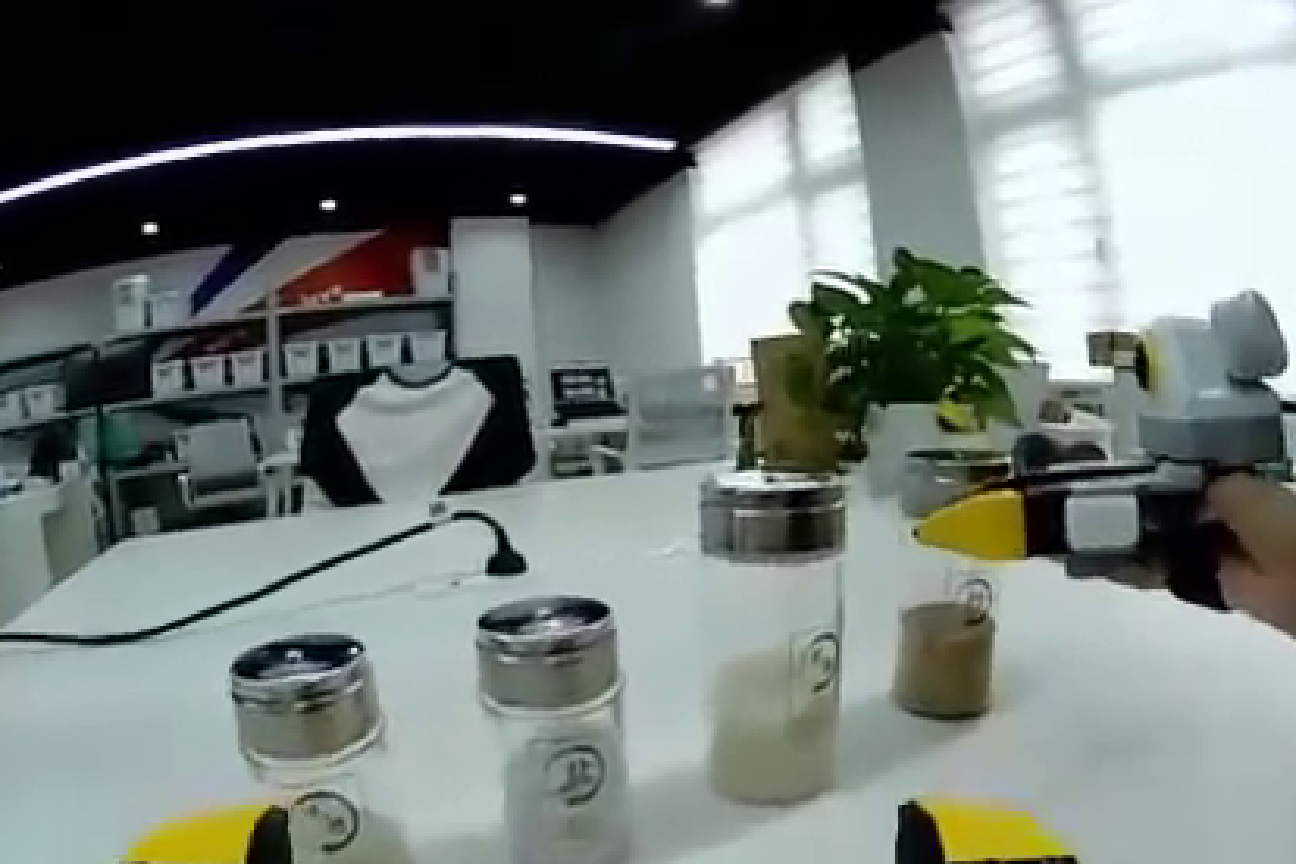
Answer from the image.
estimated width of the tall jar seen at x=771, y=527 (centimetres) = 5.0
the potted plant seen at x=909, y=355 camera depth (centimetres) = 85.1
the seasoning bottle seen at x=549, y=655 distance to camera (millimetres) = 190
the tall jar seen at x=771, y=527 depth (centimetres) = 21.7
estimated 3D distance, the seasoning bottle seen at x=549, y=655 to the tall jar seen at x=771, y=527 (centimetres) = 8.6
